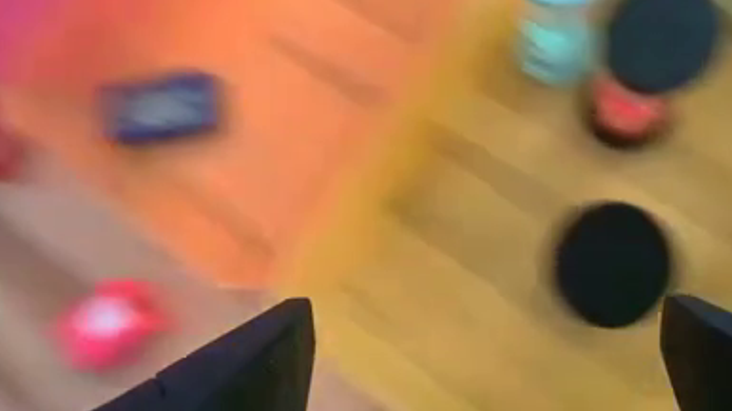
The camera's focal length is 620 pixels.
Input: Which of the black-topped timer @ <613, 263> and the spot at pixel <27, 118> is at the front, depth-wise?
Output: The black-topped timer @ <613, 263>.
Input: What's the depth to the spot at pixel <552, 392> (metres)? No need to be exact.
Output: 0.31 m.
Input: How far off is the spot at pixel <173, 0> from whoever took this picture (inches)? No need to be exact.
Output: 16 in.
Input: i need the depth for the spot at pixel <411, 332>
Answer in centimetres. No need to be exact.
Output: 33 cm.
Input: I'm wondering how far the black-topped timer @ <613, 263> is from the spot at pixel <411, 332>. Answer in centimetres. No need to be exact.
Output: 14 cm.
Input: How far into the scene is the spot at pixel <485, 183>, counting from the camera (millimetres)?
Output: 331 mm.
